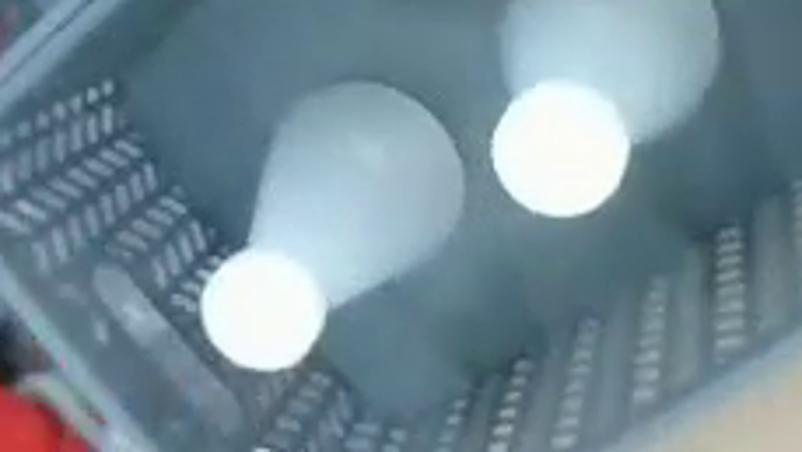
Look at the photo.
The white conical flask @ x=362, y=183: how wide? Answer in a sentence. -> The real width of the white conical flask @ x=362, y=183 is roughly 0.061 metres.
